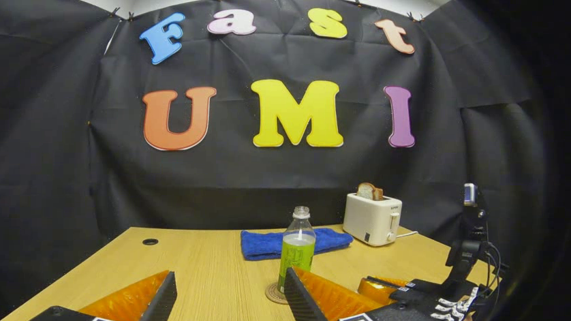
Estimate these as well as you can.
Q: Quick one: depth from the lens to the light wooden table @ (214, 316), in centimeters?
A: ~24.8 cm
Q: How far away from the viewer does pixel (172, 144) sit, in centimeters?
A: ~67.3 cm
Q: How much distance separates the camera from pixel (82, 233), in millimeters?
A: ~473 mm
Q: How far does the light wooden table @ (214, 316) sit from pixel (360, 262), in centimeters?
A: ~39.7 cm
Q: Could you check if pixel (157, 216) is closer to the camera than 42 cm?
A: No
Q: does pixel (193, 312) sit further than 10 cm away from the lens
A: Yes
